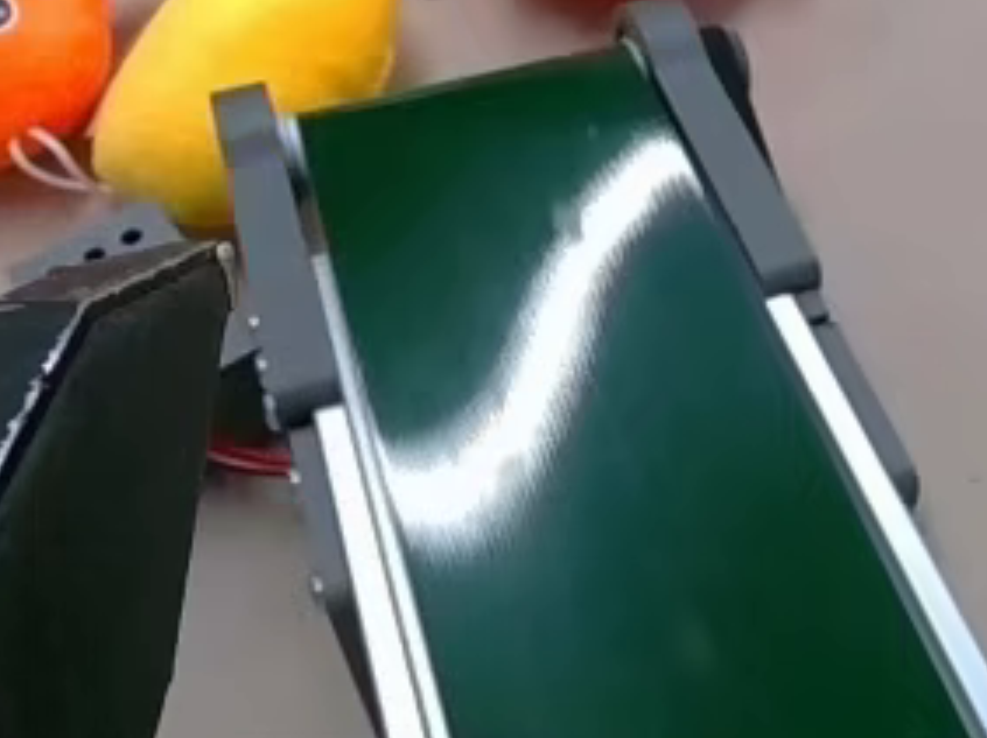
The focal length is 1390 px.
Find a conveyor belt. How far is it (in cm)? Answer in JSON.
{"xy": [659, 610], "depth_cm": 24.3}
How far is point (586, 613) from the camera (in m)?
0.242
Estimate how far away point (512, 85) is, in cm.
33.4
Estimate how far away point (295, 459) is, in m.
0.266
